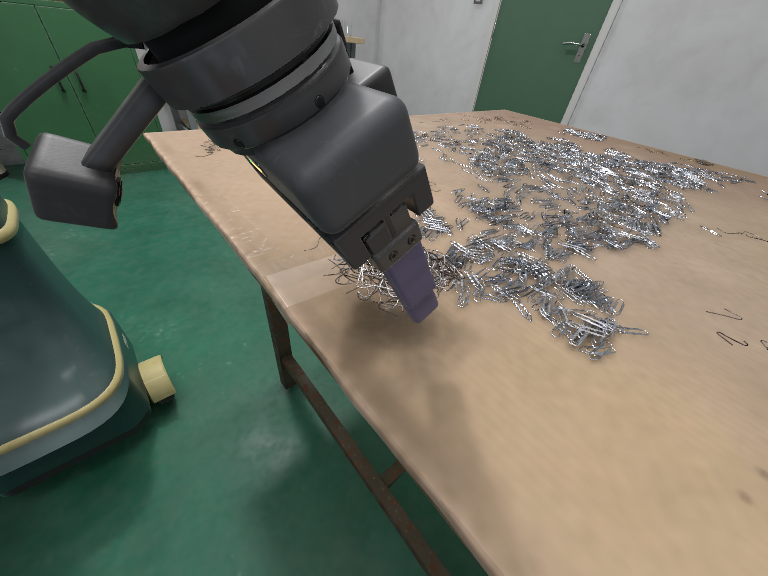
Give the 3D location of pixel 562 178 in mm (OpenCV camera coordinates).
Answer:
(352, -216, 594)

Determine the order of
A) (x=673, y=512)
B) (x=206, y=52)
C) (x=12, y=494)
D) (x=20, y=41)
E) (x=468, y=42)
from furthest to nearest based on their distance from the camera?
(x=468, y=42)
(x=20, y=41)
(x=12, y=494)
(x=673, y=512)
(x=206, y=52)

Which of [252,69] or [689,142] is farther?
[689,142]

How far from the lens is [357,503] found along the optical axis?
0.788m

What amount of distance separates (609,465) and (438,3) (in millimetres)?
3576

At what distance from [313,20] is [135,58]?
269.5 centimetres

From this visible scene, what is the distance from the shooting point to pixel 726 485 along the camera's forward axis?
176mm

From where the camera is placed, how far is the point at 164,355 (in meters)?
1.063

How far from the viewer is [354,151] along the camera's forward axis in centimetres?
9.4

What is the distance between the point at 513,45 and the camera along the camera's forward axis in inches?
91.04

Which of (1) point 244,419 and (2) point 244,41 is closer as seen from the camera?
(2) point 244,41

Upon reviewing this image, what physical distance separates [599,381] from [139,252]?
187.7 centimetres

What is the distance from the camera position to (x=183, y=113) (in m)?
2.519

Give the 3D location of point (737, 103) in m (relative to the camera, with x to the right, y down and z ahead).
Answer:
(1.900, -0.992, 1.619)

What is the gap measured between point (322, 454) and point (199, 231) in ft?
4.661

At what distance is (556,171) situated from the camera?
2.055ft

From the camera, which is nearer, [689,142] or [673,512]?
[673,512]

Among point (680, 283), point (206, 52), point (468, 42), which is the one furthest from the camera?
point (468, 42)

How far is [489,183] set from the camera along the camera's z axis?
529 millimetres

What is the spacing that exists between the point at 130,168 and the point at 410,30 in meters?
2.749

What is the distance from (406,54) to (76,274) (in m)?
3.282

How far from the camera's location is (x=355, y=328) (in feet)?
0.787

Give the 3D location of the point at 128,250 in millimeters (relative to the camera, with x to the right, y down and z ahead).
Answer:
(-1264, -185, 1490)
